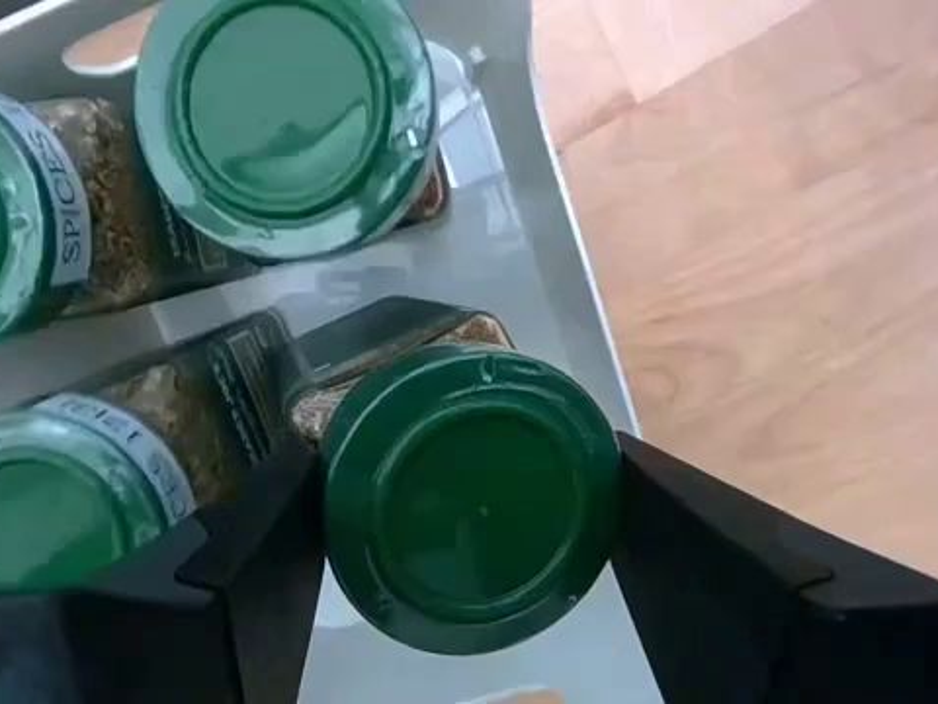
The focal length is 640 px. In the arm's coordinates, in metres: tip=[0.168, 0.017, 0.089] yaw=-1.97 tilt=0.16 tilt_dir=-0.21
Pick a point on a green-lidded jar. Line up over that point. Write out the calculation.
Green-lidded jar: at (473, 497)
Going straight down, the gripper lands at: (456, 469)
Gap right in the picture: about 0.002 m
Gap up in the picture: about 0.004 m
Picture right, in the arm's axes = (cos(yaw), sin(yaw)) = (cos(-1.97), sin(-1.97)) = (-0.389, -0.921)
Picture up, in the arm's axes = (-sin(yaw), cos(yaw)) = (0.921, -0.389)
Move = gap right * picture right + gap up * picture up = 0.002 * (-0.389, -0.921) + 0.004 * (0.921, -0.389) = (0.003, -0.003) m
Goal = tip + move = (0.168, 0.017) + (0.003, -0.003) = (0.171, 0.014) m
Distance to move = sqrt(0.003^2 + (-0.003)^2) = 0.004 m
Lined up before the move (within 0.02 m)? 0.004 < 0.02, so yes
